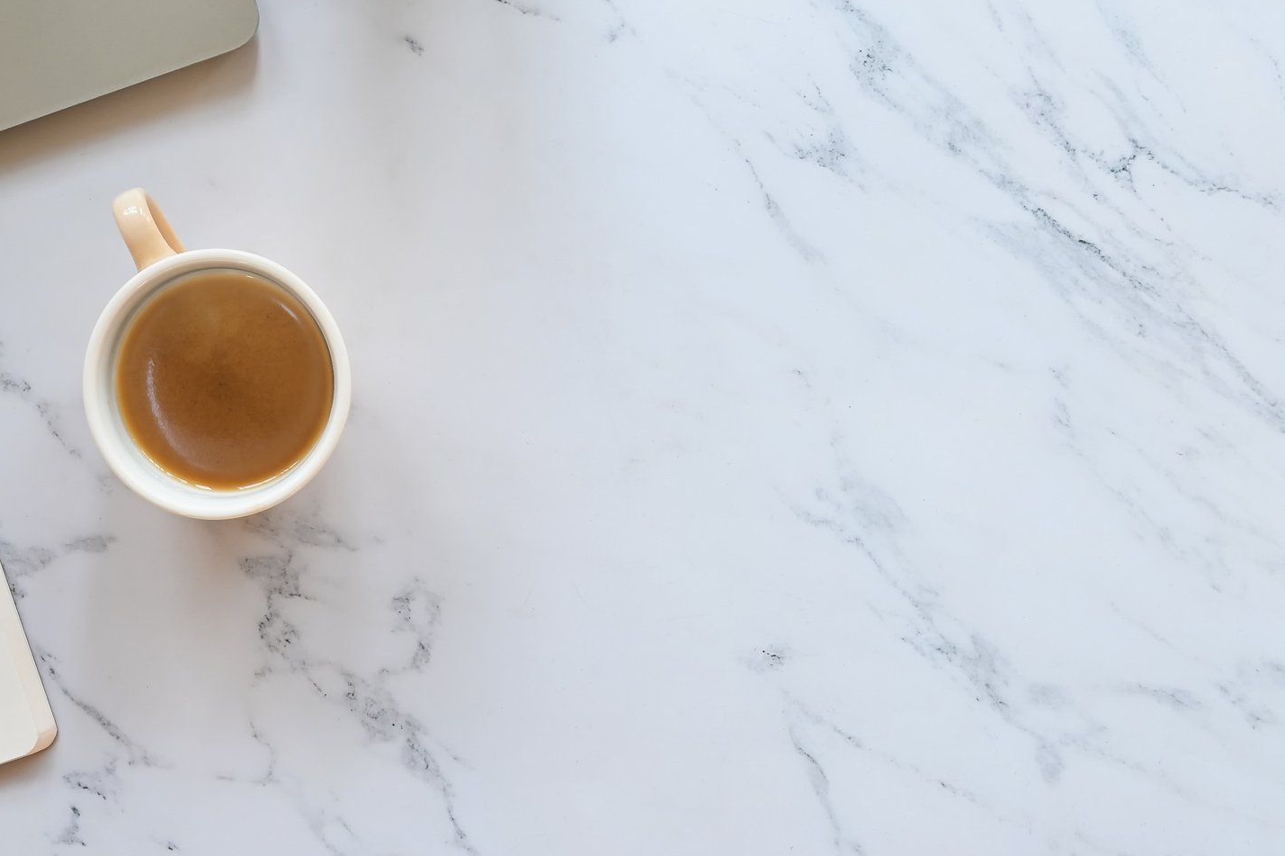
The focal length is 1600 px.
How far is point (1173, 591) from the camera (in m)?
0.468
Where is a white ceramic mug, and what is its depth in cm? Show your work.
Pixel: (112, 325)
Edges: (130, 190), (244, 512)
Size in pixels = sqrt((244 - 130)**2 + (512 - 190)**2) = 342 px
True size ~ 9.0 cm
Distance = focal length * true size / size in pixels = 1600 * 9.0 / 342 = 42.1 cm
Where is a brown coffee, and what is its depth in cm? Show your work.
Pixel: (224, 379)
Edges: (143, 306), (304, 453)
Size in pixels = sqrt((304 - 143)**2 + (453 - 306)**2) = 218 px
True size ~ 6.1 cm
Distance = focal length * true size / size in pixels = 1600 * 6.1 / 218 = 44.8 cm
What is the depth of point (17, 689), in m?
0.459
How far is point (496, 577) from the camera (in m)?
0.465
